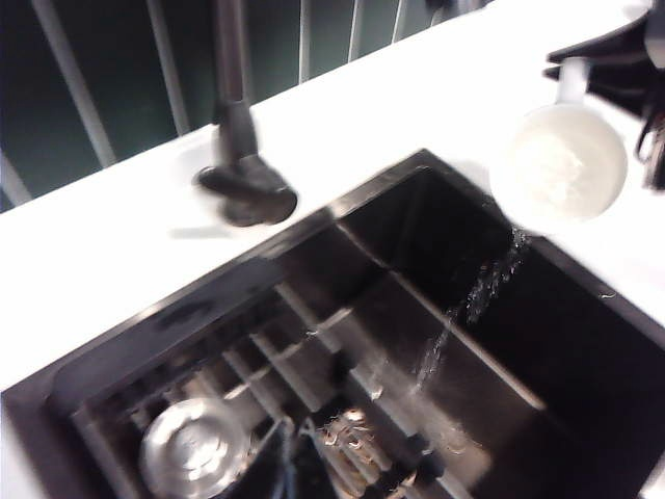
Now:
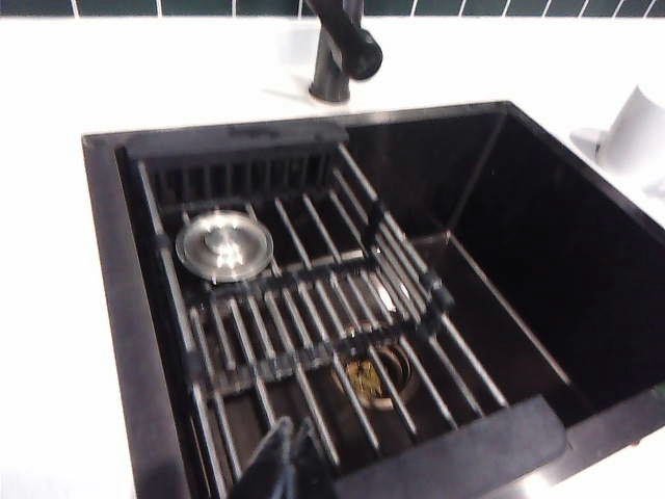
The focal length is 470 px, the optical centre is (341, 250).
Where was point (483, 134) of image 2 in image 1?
[408, 193]
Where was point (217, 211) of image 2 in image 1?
[168, 401]
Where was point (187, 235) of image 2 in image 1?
[148, 457]
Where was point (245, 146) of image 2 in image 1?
[180, 338]
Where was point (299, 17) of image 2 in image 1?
[181, 136]
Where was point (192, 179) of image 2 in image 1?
[132, 387]
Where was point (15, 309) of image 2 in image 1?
out of view
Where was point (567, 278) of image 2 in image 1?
[519, 320]
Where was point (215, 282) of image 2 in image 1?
out of view
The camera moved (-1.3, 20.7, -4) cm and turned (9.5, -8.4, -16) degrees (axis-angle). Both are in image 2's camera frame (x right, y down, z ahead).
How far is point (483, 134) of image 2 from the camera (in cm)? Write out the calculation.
Match in image 1: (408, 193)
Lens distortion: small
Corrected for the turn = (408, 193) rotated by (-9.5, 8.4, 16) degrees = (482, 301)
Disparity in y = 301 - 134 = 167 px
Pixels from centre = 301 - 250 = 51 px
Depth = (focal length · move down - pixels from centre · move ahead) / disparity = (470 · 20.7 - 51 · (-4)) / 167 = (9729 - (-204)) / 167 = 9933 / 167 = 59.5 cm
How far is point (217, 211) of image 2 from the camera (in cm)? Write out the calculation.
Match in image 1: (168, 401)
Lens distortion: small
Corrected for the turn = (168, 401) rotated by (-9.5, 8.4, 16) degrees = (189, 435)
Disparity in y = 435 - 211 = 224 px
Pixels from centre = 435 - 250 = 185 px
Depth = (focal length · move down - pixels from centre · move ahead) / disparity = (470 · 20.7 - 185 · (-4)) / 224 = (9729 - (-740)) / 224 = 10469 / 224 = 46.7 cm
